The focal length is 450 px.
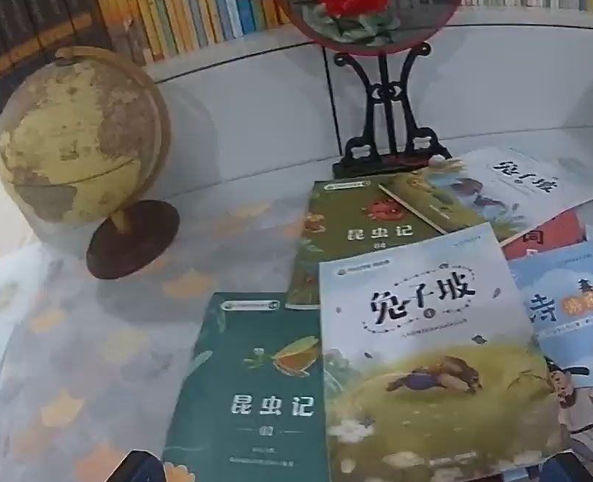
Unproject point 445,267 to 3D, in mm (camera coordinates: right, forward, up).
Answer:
(127, 370, -20)

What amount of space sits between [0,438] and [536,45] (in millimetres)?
801

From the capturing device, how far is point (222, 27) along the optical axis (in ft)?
1.79

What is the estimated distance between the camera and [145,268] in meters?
0.50

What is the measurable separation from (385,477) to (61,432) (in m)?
0.29

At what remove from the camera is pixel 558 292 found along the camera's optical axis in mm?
322

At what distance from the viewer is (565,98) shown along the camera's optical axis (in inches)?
22.36

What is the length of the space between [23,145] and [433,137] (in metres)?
0.47

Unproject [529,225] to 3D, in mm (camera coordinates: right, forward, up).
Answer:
(232, 412, 23)

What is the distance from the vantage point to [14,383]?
412mm

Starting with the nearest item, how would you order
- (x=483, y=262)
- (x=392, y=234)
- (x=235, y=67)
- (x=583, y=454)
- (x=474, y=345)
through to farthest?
(x=583, y=454) < (x=474, y=345) < (x=483, y=262) < (x=392, y=234) < (x=235, y=67)

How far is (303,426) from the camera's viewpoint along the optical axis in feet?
1.02

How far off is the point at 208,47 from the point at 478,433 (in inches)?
20.99

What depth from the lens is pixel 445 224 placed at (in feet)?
1.43

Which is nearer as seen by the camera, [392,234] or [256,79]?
[392,234]

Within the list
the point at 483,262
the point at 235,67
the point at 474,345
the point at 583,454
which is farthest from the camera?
the point at 235,67

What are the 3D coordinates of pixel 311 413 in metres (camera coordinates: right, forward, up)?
(0.010, 0.317, -0.127)

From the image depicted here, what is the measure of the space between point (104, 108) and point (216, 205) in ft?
0.72

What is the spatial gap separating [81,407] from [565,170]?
612mm

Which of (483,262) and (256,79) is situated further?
(256,79)

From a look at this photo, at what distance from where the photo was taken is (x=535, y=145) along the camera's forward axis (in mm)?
564

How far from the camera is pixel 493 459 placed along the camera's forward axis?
0.24m

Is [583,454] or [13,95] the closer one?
[583,454]
